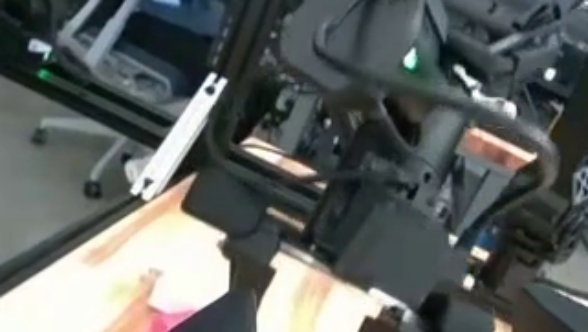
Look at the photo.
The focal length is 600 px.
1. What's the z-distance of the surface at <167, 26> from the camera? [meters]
Approx. 2.133 m.
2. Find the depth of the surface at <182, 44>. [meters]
Approx. 2.141 m.
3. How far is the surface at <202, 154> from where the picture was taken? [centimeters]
Approx. 65.2 cm.
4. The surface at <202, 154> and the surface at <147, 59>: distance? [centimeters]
Approx. 162.7 cm.
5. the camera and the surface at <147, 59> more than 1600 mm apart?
Yep.
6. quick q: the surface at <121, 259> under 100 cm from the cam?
Yep.
